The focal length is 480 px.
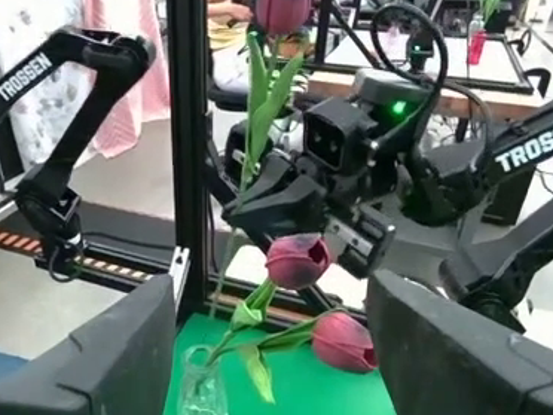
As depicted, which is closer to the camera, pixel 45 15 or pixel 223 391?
pixel 223 391

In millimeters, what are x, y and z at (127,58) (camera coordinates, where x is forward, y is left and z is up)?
(603, 193, 192)

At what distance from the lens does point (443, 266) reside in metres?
0.612

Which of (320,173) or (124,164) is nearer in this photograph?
(320,173)

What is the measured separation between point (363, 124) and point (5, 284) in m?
1.969

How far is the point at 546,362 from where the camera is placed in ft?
0.224

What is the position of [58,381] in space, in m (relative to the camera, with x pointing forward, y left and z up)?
(0.057, 0.027, -0.022)

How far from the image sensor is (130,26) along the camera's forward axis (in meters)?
3.257

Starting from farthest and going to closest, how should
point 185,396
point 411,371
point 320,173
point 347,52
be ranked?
1. point 347,52
2. point 185,396
3. point 320,173
4. point 411,371

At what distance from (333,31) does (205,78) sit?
6.093ft

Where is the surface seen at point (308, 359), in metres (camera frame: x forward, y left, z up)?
(0.629, -0.040, -0.196)

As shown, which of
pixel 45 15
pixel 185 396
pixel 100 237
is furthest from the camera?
pixel 45 15

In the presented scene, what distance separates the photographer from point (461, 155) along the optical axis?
49.8 cm

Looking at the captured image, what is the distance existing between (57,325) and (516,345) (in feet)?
6.308

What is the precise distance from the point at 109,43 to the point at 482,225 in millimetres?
2313

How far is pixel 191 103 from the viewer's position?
1.775 feet

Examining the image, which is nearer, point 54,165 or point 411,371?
point 411,371

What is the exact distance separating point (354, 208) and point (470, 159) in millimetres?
149

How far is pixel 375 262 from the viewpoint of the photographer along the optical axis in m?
0.405

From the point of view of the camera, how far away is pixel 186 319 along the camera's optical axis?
0.675 m

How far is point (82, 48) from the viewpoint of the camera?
1.950ft

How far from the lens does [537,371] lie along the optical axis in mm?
66

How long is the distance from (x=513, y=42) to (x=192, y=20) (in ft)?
7.740
